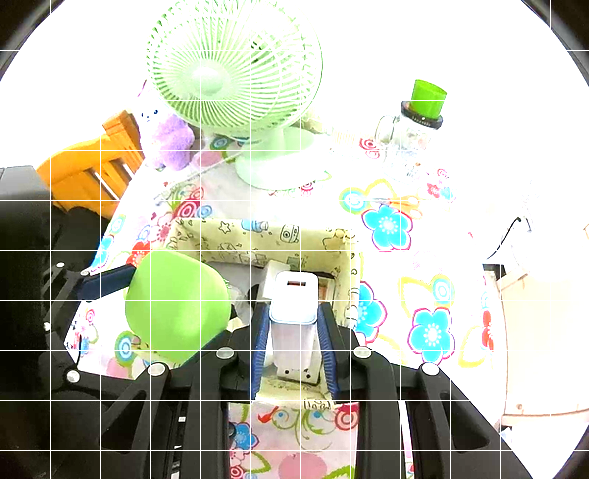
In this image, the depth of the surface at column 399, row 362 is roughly 23.2 centimeters.
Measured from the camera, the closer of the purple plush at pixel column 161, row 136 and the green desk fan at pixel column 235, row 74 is the green desk fan.
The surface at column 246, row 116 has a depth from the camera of 21.2 centimeters.
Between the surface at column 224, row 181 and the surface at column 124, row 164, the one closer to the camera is the surface at column 224, row 181.
